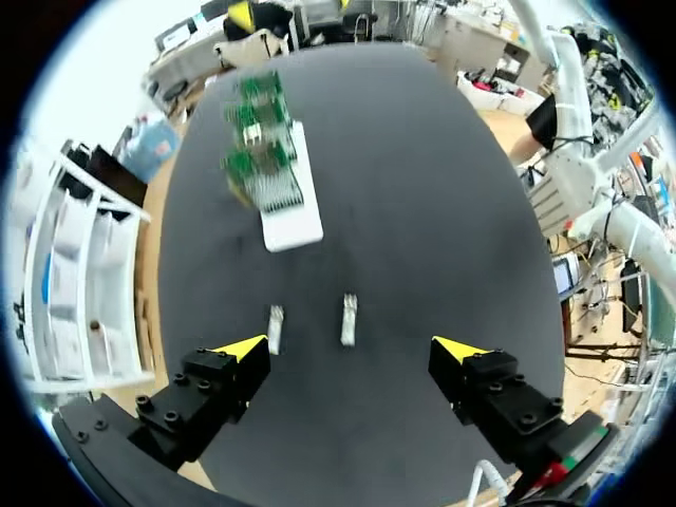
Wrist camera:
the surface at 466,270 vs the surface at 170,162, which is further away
the surface at 170,162

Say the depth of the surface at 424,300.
266 millimeters

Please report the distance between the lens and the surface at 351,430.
225 millimeters

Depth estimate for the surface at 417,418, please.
225 millimeters

